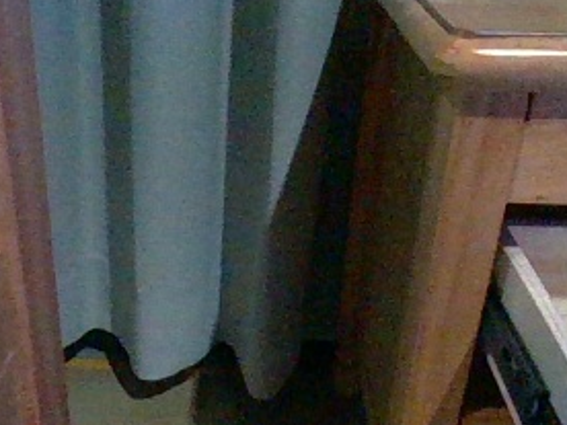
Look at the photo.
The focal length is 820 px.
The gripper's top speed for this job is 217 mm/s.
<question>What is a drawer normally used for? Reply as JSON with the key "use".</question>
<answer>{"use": "storing things"}</answer>
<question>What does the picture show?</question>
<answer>A light blue curtain-like fabric hangs beside a piece of wooden furniture with an open drawer.</answer>
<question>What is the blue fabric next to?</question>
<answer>A wooden cabinet or desk</answer>
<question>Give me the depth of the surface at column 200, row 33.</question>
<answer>Somewhere near 78 centimeters.</answer>
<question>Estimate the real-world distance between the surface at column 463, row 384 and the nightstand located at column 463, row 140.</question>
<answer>About 15 centimeters.</answer>
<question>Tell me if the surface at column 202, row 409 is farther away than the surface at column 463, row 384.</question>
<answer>yes</answer>
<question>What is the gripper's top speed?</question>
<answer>The gripper's top speed is 217 mm/s.</answer>
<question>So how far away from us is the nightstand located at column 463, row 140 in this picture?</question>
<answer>The camera is 44 centimeters from the nightstand located at column 463, row 140.</answer>
